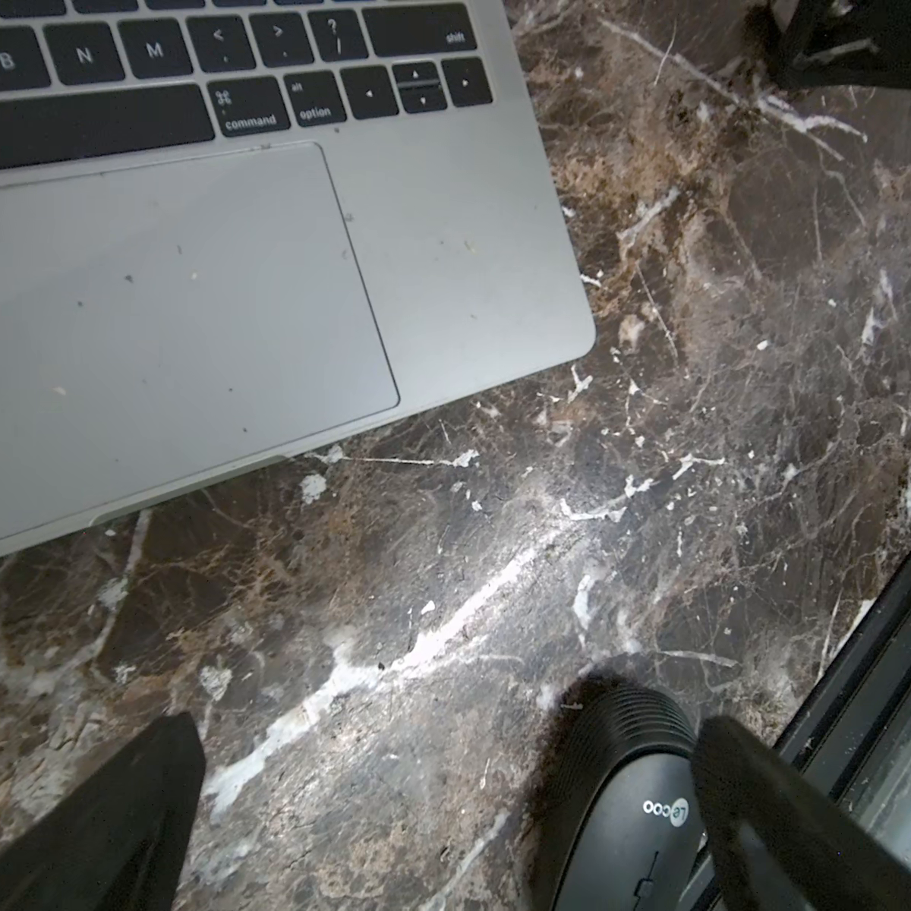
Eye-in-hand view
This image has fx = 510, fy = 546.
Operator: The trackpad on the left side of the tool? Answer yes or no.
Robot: Yes
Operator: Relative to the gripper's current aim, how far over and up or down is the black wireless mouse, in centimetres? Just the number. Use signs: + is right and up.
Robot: 6.1, -9.8
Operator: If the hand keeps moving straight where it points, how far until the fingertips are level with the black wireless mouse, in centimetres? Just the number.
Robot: 4.1
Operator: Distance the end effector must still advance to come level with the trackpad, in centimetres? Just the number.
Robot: 7.8
